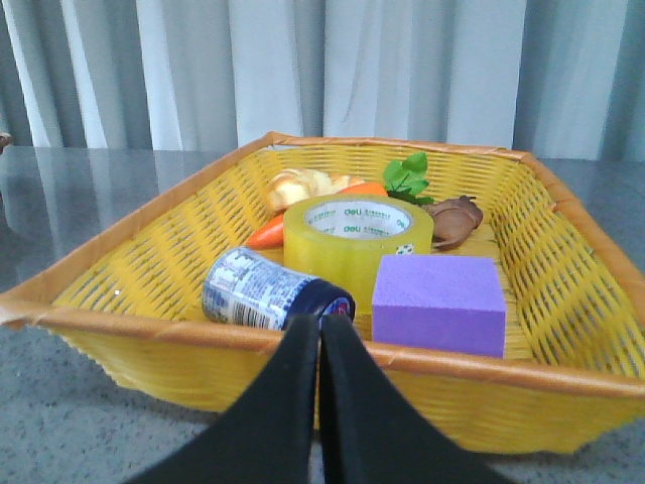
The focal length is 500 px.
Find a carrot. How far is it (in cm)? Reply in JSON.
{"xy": [269, 236], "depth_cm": 42.1}
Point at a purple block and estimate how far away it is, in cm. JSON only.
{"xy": [433, 301], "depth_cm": 23.5}
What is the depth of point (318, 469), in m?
0.087
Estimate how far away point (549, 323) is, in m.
0.298
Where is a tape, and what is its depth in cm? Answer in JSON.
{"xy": [368, 226], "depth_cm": 40.6}
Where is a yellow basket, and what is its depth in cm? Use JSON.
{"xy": [119, 297], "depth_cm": 27.3}
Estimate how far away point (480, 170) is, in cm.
51.6
